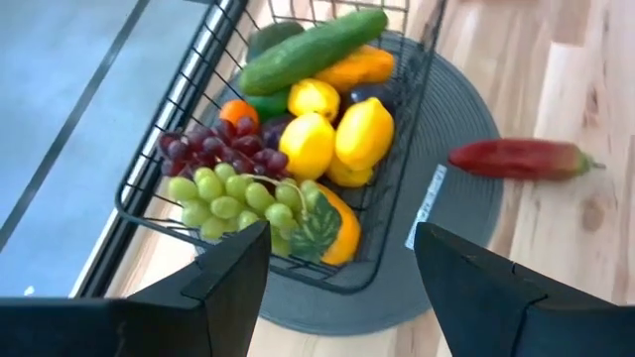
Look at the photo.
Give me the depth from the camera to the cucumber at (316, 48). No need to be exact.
Around 0.32 m
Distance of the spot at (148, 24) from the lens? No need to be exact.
Around 1.68 m
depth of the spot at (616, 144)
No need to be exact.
Around 0.33 m
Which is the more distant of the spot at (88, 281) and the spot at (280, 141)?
The spot at (88, 281)
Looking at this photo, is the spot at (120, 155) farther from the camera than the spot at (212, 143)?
Yep
